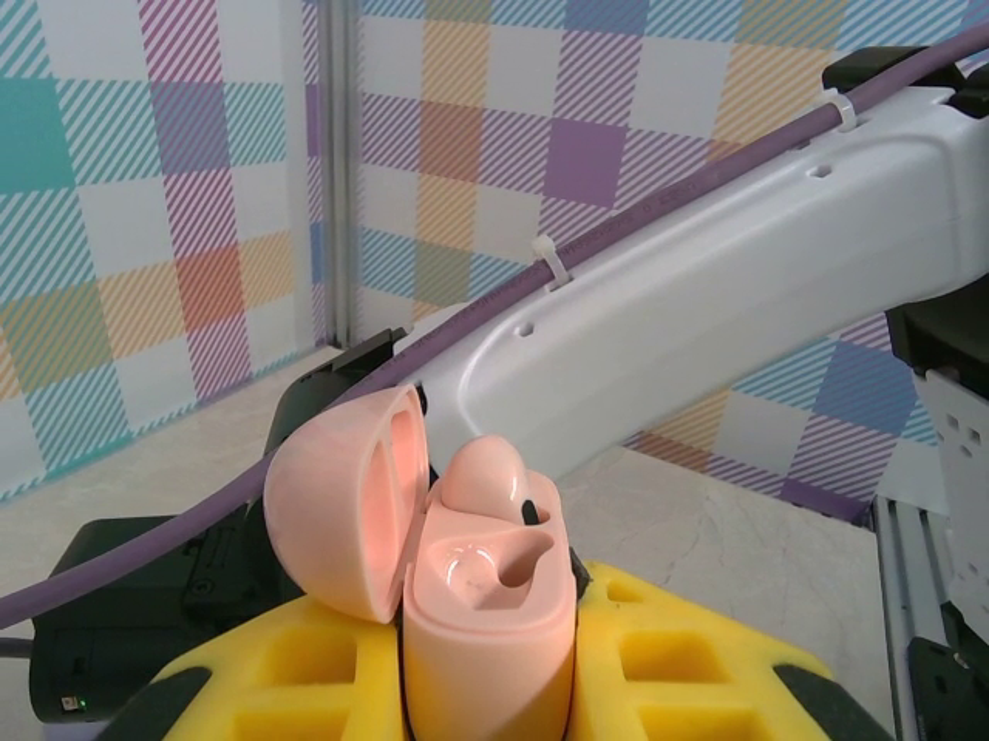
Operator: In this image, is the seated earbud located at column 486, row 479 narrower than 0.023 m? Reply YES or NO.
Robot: YES
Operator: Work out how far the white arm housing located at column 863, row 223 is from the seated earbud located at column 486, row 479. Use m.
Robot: 0.141 m
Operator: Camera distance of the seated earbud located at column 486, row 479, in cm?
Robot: 8.6 cm
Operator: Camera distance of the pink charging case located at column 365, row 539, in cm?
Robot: 6.3 cm
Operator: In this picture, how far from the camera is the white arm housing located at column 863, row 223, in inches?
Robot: 6.5 in
